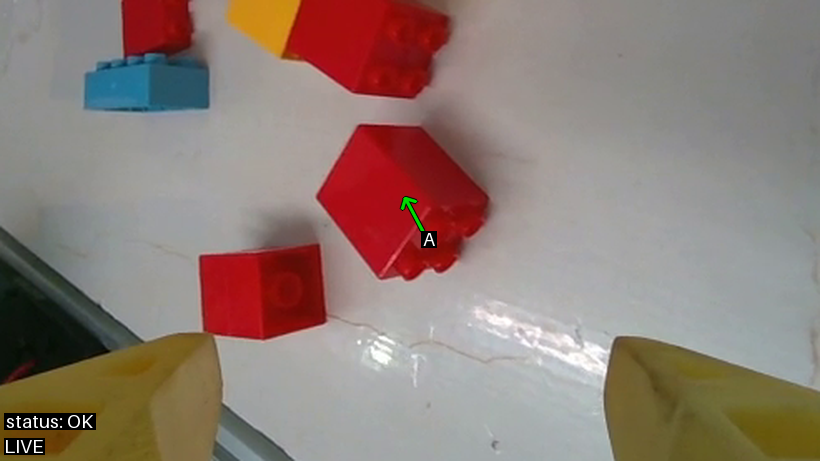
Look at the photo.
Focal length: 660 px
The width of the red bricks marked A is five centimetres.
